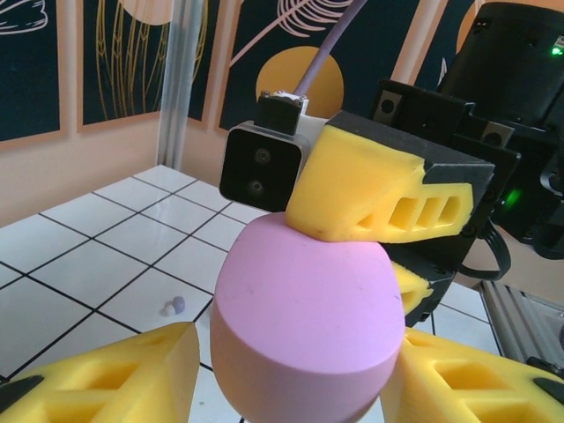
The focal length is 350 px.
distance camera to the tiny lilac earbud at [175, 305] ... 41 cm
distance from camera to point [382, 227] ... 10 cm
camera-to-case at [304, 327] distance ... 6 cm
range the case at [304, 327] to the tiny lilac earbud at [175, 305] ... 38 cm
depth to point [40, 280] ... 40 cm
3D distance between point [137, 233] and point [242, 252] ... 50 cm
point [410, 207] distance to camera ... 10 cm
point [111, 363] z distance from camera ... 7 cm
